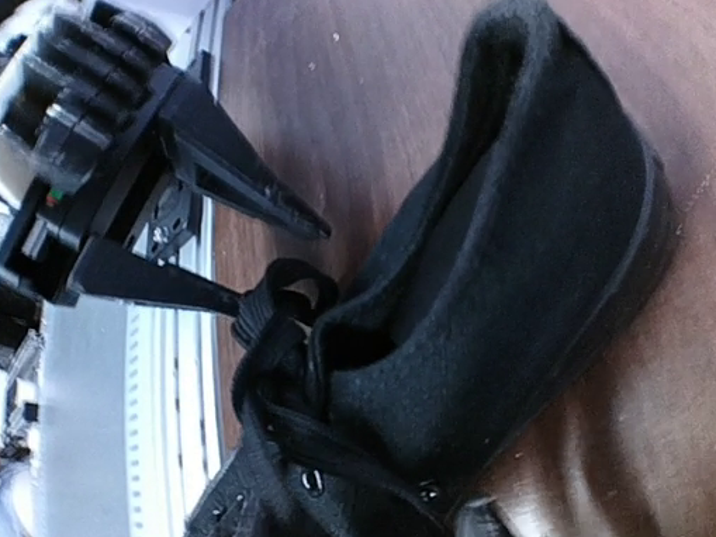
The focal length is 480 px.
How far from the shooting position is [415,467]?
9.4 centimetres

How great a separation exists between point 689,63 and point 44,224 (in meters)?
0.22

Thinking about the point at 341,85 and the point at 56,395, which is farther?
the point at 56,395

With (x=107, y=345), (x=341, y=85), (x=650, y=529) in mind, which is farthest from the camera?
(x=107, y=345)

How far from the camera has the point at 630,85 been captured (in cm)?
12.7

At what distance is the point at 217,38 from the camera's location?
0.40 metres

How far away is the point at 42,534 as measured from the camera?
473 millimetres

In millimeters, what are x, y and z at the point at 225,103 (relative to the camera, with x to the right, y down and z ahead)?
(-99, -124, 334)

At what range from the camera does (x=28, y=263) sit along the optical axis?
0.456 ft

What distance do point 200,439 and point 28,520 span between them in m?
0.71

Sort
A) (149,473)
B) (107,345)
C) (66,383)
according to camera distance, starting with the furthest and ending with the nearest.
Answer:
1. (66,383)
2. (107,345)
3. (149,473)

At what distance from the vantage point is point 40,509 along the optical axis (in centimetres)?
49.8

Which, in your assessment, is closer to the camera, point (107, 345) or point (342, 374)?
point (342, 374)

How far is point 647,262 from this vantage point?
0.10 meters

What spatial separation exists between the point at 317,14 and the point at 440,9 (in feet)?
0.36

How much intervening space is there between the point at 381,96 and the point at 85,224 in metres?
0.14

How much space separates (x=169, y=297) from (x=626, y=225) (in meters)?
0.14

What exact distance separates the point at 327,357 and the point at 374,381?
1.8cm

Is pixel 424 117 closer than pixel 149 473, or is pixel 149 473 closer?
pixel 424 117

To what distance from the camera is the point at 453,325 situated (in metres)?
0.09

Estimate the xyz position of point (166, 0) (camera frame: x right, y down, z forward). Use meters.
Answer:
(-0.217, -0.303, 0.453)

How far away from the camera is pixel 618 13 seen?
13.4 cm

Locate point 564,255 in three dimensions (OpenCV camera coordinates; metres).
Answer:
(0.040, -0.002, 0.087)
